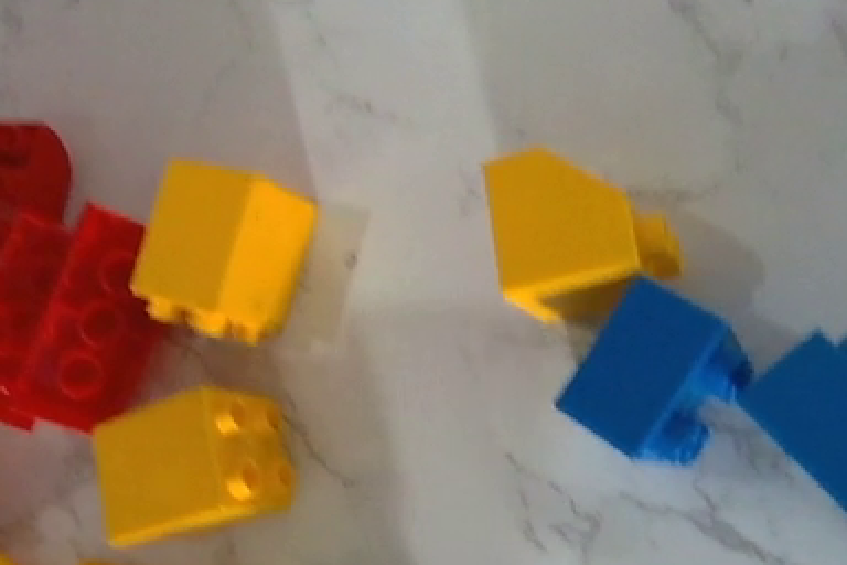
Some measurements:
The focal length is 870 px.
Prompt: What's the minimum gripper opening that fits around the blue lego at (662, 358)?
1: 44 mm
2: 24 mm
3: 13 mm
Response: 2

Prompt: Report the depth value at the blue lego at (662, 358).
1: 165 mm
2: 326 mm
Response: 1

